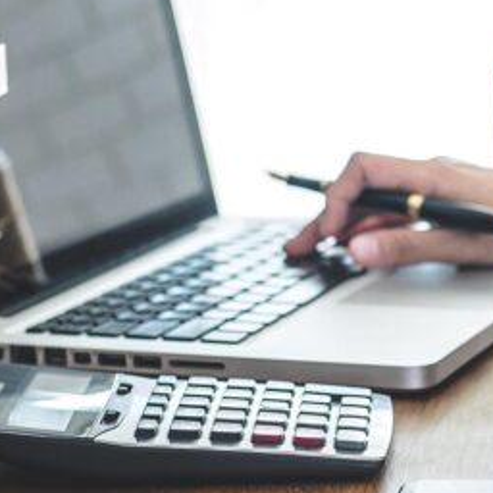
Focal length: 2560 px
From the camera's viewpoint, the farther of the laptop keyboard and the calculator is the laptop keyboard.
From the camera's viewpoint, the farther of pixel x=45, y=116 and pixel x=330, y=6 is pixel x=330, y=6.
From the camera's viewpoint, the farther of pixel x=14, y=455 and the laptop seen at x=128, y=164 is the laptop seen at x=128, y=164.
From the look of it, the pen seen at x=420, y=207 is 5 feet from the camera.
